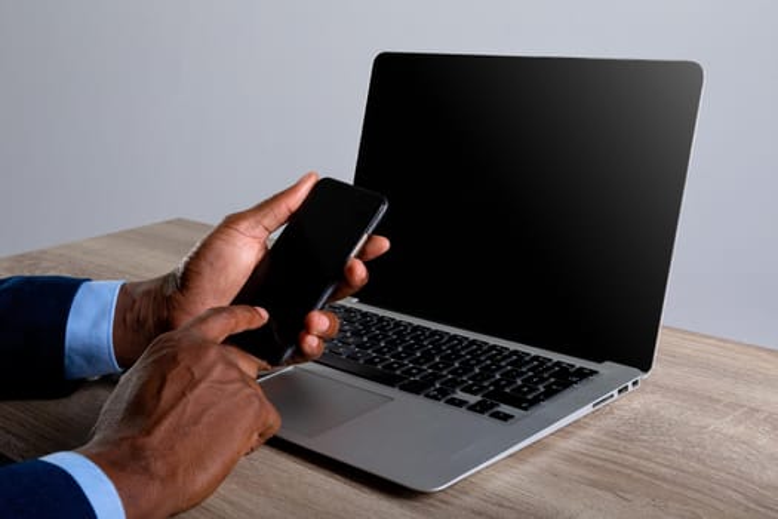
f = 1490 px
The depth of the trackpad is 0.99 m.
For the laptop, the width is 0.35 m.
The distance from the camera to the smartphone is 1.02 m.
The span of the smartphone along its longest direction is 0.13 m.
The depth of the light blue shirt cuff at (92, 331) is 1.05 m.
